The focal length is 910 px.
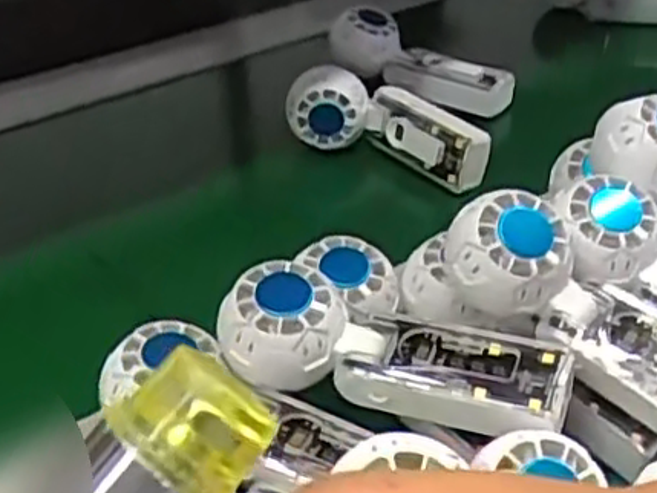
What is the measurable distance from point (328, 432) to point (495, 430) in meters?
0.080

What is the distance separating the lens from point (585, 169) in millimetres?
571

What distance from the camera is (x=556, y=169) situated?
59.7 cm

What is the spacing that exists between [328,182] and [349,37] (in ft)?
0.427

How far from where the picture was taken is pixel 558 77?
1.051 m

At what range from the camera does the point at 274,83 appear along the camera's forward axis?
2.782 ft

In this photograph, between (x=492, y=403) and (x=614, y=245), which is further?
(x=614, y=245)

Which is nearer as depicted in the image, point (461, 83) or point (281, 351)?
point (281, 351)

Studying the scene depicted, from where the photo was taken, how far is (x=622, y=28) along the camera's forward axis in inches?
37.32

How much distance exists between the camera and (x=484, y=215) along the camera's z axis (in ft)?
1.433

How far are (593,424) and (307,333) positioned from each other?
0.488 feet

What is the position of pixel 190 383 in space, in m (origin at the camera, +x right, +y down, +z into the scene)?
(-0.022, 0.022, 0.145)

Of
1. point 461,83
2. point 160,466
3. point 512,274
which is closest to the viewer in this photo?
point 160,466

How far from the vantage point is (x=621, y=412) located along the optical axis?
432 millimetres

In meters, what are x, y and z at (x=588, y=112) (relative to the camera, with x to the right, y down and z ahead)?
(0.315, -0.162, 1.095)

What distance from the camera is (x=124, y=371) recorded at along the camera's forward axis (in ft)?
1.427

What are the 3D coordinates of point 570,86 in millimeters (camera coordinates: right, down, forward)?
(279, -185, 1045)

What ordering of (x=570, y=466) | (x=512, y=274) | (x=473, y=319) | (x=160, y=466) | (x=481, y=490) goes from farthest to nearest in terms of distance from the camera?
(x=473, y=319) > (x=512, y=274) > (x=570, y=466) > (x=481, y=490) > (x=160, y=466)

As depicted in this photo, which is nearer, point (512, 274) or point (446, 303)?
point (512, 274)

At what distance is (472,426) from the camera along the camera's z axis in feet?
1.376

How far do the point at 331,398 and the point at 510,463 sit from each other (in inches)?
4.17

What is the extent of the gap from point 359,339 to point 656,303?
0.492 ft
